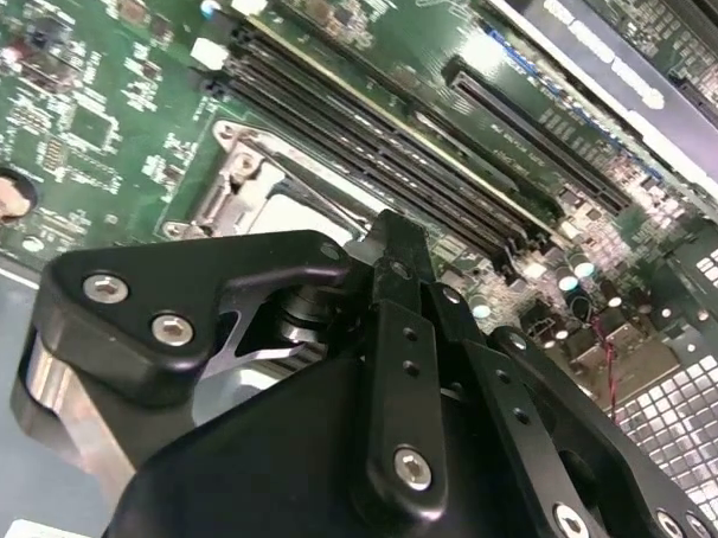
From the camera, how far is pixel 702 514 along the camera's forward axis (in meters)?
0.085

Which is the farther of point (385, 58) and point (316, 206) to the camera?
point (316, 206)

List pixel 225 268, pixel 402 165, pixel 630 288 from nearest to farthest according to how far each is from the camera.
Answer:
pixel 225 268 → pixel 402 165 → pixel 630 288

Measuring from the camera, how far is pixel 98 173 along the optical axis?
0.198 meters

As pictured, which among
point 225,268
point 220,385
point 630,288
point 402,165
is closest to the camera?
point 225,268

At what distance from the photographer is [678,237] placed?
0.678ft

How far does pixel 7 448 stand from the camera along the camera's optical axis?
18.0 centimetres

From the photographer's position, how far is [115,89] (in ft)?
0.579

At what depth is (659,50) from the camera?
0.526 feet

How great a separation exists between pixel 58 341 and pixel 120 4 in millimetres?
140

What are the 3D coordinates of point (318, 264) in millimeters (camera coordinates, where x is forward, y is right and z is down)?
(108, -9, -1)

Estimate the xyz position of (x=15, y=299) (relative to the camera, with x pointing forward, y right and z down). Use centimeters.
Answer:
(21.9, -16.1, 1.4)

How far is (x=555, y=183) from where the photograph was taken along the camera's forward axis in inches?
7.60

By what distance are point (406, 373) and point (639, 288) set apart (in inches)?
7.43

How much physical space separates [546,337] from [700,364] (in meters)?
0.063

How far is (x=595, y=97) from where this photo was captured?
0.104 meters

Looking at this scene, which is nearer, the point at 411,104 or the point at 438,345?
the point at 438,345

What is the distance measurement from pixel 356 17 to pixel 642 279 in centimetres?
17.5

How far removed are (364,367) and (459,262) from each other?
0.141 metres

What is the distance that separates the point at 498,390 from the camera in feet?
0.291

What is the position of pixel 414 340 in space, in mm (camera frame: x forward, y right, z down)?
(95, 11, 14)

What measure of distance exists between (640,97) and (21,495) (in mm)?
233

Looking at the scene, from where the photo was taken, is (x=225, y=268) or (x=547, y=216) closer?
(x=225, y=268)
